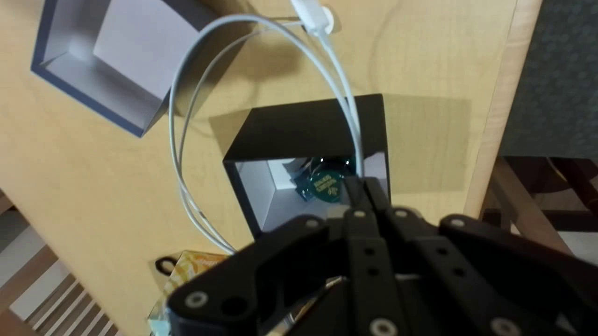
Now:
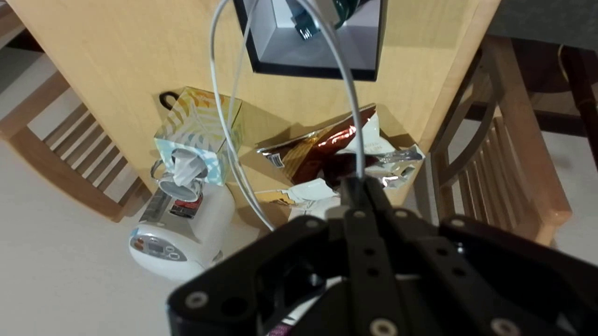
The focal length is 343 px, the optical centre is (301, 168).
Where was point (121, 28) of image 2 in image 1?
[116, 203]
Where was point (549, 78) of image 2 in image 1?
[547, 179]
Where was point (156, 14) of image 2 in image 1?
[152, 188]
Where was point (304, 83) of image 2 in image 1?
hidden
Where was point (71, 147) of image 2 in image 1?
[57, 321]
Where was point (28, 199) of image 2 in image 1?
out of view
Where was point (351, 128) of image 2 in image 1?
hidden
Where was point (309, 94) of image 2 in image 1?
hidden
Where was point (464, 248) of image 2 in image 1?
on the gripper
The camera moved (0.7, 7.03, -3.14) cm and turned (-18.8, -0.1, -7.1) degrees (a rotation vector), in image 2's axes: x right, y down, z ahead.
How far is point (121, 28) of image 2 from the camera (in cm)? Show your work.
Same point in image 1: (116, 203)
Lens distortion: small
Corrected for the turn = (116, 203) rotated by (18.8, 0.1, 7.1) degrees = (115, 65)
Parallax in y = 65 - 28 = 37 px
Pixels from centre = 65 - 168 = -103 px
Depth = (focal length · move down - pixels from centre · move ahead) / parallax = (343 · 7.03 - (-103) · (-3.14)) / 37 = (2411.29 - 323.42) / 37 = 2087.87 / 37 = 56.4 cm
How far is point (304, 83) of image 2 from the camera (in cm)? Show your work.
Same point in image 1: hidden, so can't triangulate
Estimated depth ≈ 56.4 cm
